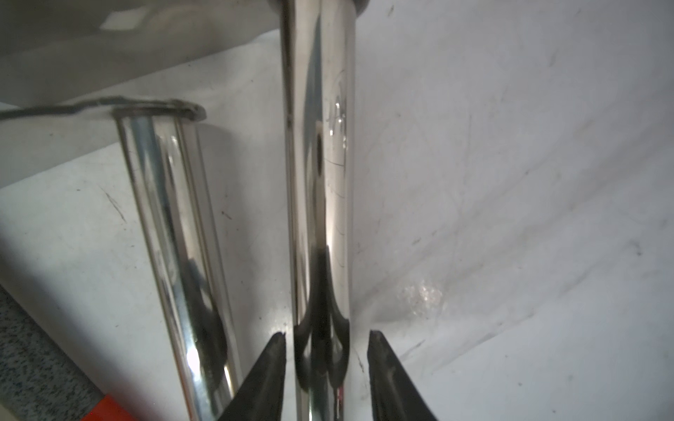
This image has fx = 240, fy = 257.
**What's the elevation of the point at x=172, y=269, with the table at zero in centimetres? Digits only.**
1.9

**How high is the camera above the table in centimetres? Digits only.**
9.4

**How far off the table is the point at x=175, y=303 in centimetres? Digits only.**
1.9

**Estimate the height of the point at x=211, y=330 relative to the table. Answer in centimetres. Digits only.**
1.6

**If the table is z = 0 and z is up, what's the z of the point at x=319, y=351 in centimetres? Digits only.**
2.5

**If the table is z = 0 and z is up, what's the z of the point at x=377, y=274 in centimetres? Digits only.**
0.0

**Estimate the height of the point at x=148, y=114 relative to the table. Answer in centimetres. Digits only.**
2.1

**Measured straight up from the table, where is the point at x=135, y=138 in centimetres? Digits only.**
2.2

